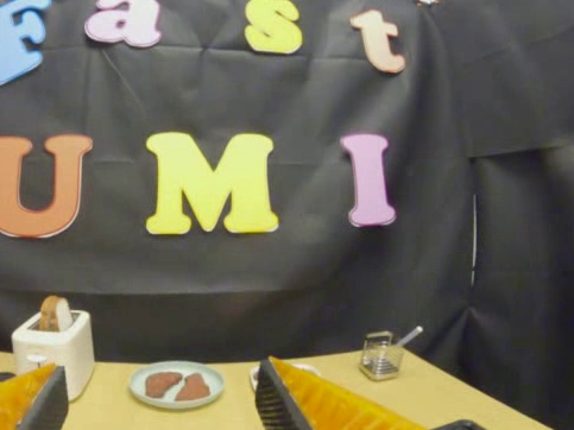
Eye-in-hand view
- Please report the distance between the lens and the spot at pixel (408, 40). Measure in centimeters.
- Looks like 126.9 cm.
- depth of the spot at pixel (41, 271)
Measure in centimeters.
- Close to 81.1 cm.
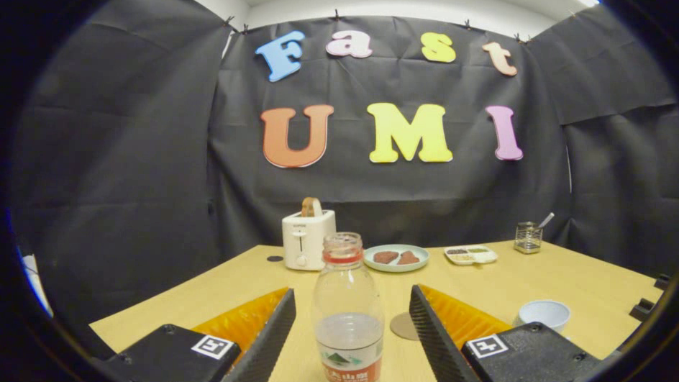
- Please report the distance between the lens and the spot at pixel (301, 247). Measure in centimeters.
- Looks like 60.1 cm.
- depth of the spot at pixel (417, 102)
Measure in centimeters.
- Close to 91.8 cm.
